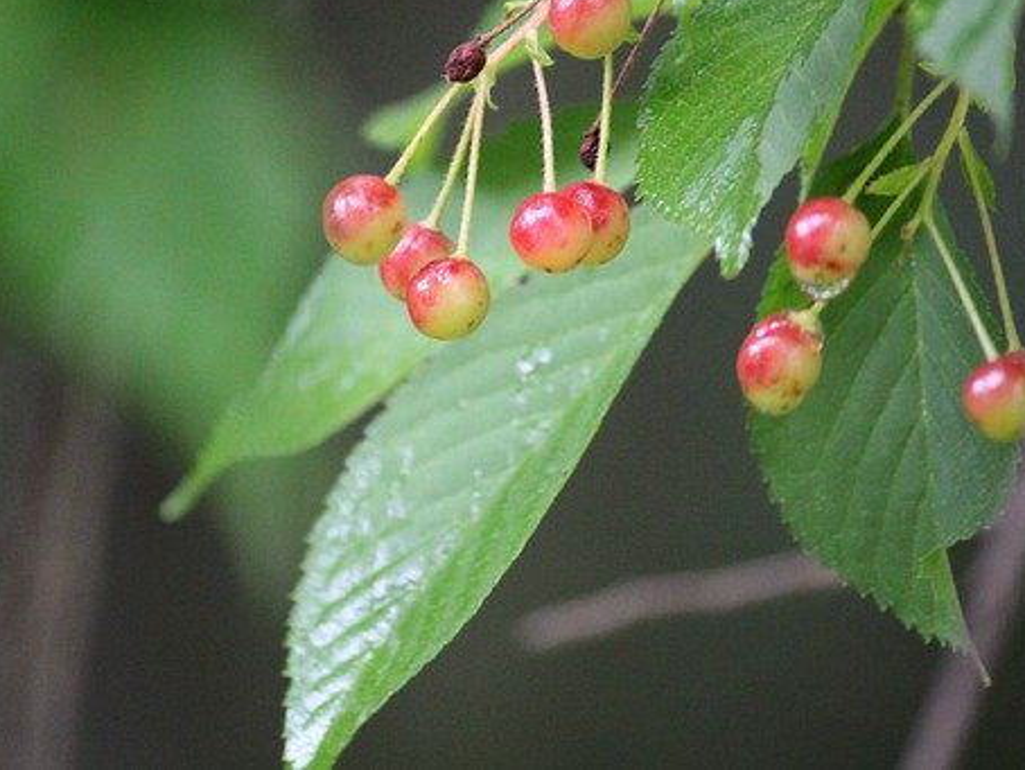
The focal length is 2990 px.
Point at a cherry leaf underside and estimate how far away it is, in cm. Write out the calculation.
Pixel: (886, 434)
Opposite edges: (868, 150), (913, 628)
Span in pixels = √((913 - 868)² + (628 - 150)²) = 480 px
Real span ≈ 5.6 cm
Depth = focal length × real span / span in pixels = 2990 × 5.6 / 480 = 34.9 cm
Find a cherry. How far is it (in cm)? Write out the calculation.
Pixel: (780, 362)
Opposite edges: (759, 412), (800, 312)
Span in pixels = √((800 - 759)² + (412 - 312)²) = 108 px
Real span ≈ 1.2 cm
Depth = focal length × real span / span in pixels = 2990 × 1.2 / 108 = 33.2 cm
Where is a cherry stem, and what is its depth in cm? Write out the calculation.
Pixel: (992, 247)
Opposite edges: (962, 134), (1017, 348)
Span in pixels = √((1017 - 962)² + (348 - 134)²) = 221 px
Real span ≈ 2.4 cm
Depth = focal length × real span / span in pixels = 2990 × 2.4 / 221 = 32.5 cm
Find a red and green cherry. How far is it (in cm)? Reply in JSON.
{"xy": [1010, 394], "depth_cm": 31.7}
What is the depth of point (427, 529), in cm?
37.0
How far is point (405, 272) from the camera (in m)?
0.337
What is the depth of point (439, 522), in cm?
37.0
